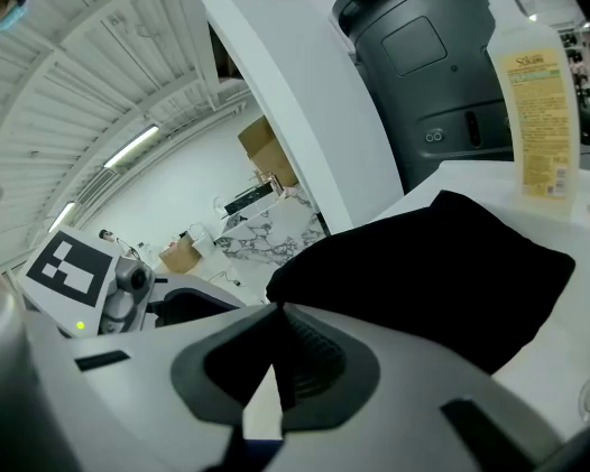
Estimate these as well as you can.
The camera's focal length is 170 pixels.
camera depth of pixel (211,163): 330.4 cm
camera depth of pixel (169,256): 307.5 cm
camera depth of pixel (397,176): 50.2 cm
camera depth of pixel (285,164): 153.3 cm
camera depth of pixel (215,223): 370.3 cm
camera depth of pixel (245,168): 353.6 cm
